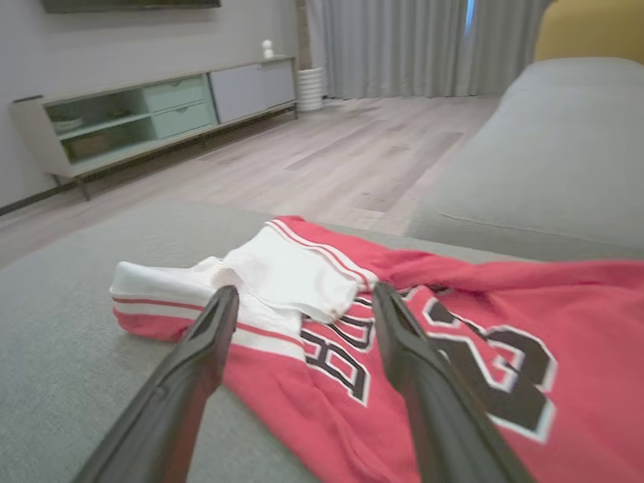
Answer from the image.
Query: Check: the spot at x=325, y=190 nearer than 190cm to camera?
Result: yep
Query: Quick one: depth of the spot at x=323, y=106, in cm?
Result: 347cm
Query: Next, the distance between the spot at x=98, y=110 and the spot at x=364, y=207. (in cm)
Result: 168cm
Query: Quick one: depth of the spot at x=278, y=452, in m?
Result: 0.16m
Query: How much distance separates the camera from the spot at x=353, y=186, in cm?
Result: 151cm
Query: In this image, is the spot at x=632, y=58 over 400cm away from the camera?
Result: nope
